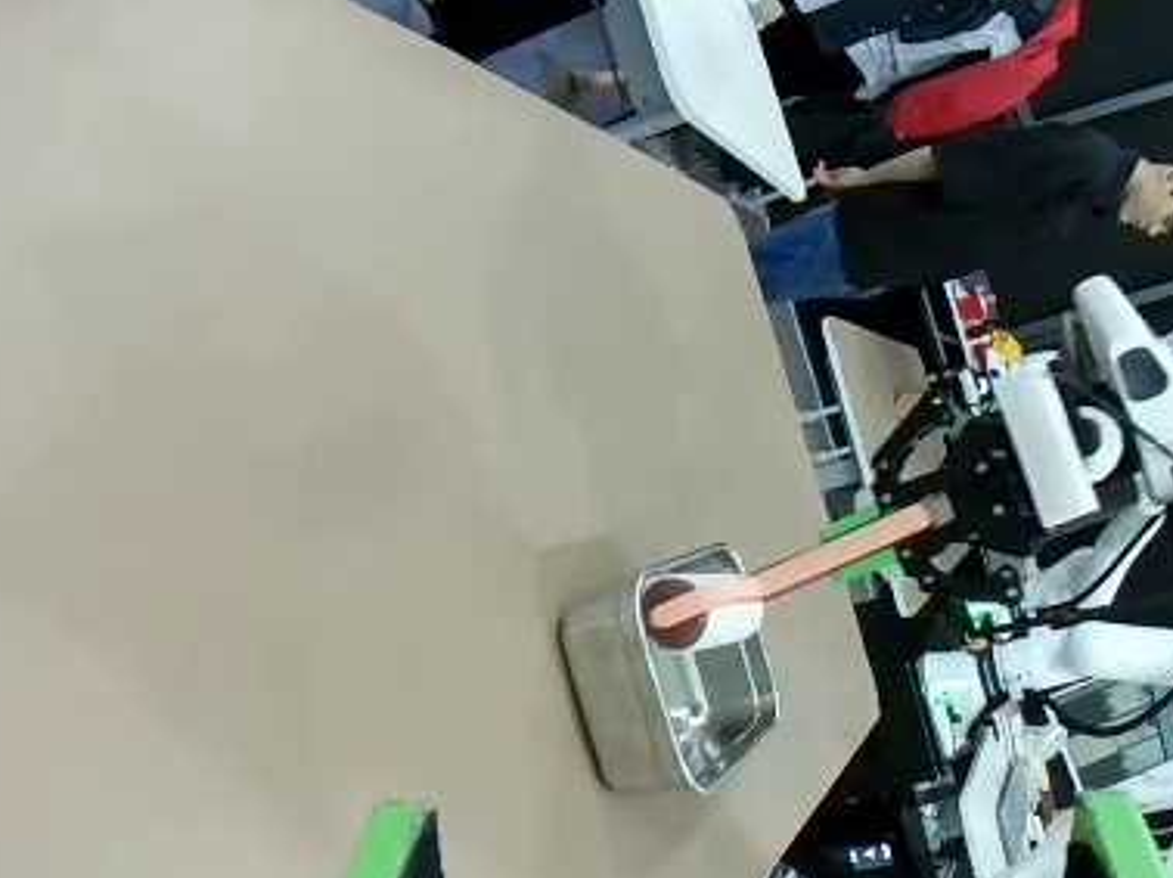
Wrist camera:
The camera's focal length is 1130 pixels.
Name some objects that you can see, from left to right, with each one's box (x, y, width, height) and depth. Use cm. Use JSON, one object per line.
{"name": "metal container", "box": [559, 546, 220, 248], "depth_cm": 57.5}
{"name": "white cup", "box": [655, 571, 111, 81], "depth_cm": 64.3}
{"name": "white table", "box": [822, 320, 109, 167], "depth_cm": 232.9}

